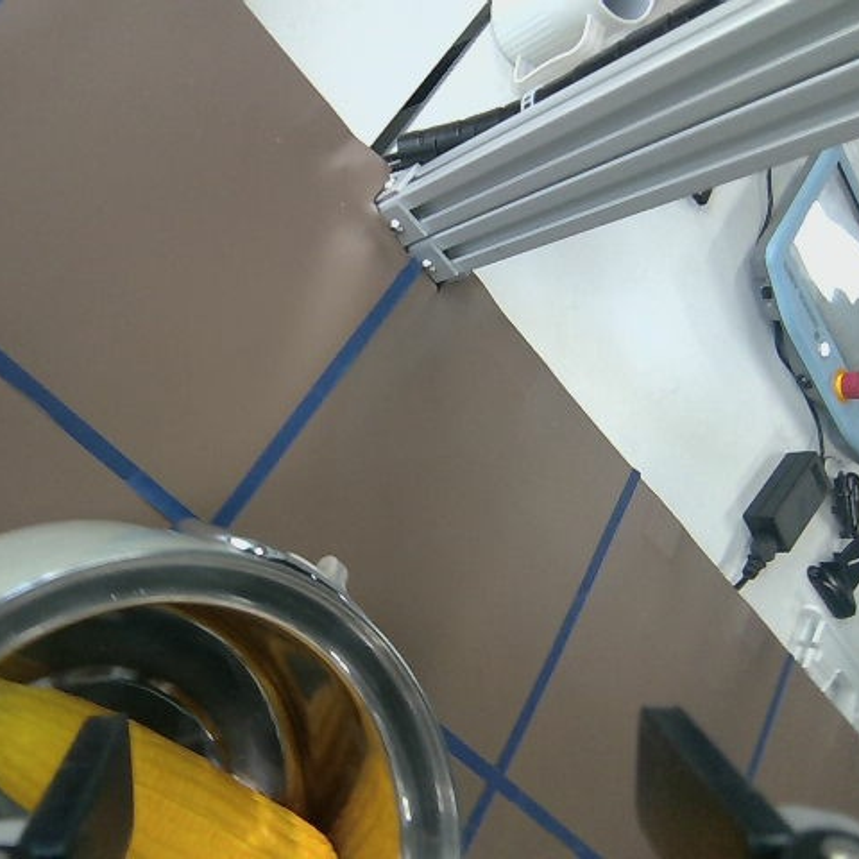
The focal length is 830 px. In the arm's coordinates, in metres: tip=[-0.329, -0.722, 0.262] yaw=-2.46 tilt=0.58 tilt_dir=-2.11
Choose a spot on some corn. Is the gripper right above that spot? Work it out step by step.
Corn: at (194, 813)
Where the gripper would land: (48, 601)
Gap right in the image ≈ 0.032 m
Gap up in the image ≈ -0.071 m
Image right, in the arm's axes = (cos(yaw), sin(yaw)) = (cos(-2.46), sin(-2.46)) = (-0.777, -0.630)
Image up, in the arm's axes = (-sin(yaw), cos(yaw)) = (0.630, -0.777)
Move = gap right × image right + gap up × image up = 0.032 × (-0.777, -0.630) + (-0.071) × (0.630, -0.777) = (-0.070, 0.035) m
Target = tip + move = (-0.329, -0.722) + (-0.070, 0.035) = (-0.399, -0.687) m
Distance to move = √((-0.070)² + 0.035²) = 0.078 m
Lined up (within 0.02 m)? 0.078 ≥ 0.02, so no
